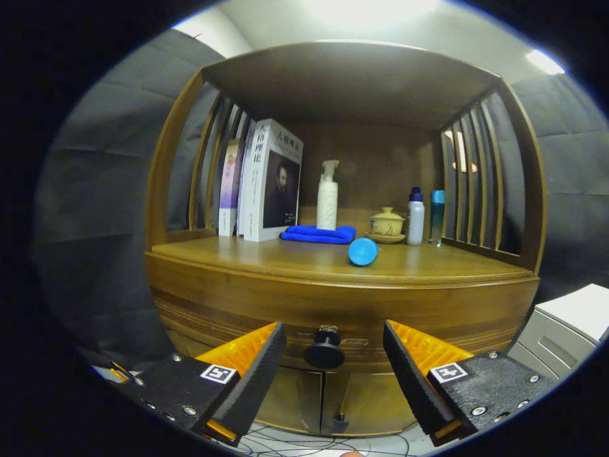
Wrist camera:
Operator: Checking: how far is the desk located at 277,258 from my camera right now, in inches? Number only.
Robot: 9.7
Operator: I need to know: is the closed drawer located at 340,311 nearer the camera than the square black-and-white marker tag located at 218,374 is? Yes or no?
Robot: No
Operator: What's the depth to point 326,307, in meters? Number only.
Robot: 0.176
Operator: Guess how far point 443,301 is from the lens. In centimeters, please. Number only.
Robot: 15.2
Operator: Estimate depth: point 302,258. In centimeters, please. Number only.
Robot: 24.9
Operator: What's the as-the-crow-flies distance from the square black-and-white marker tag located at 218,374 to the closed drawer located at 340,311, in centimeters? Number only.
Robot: 13.2
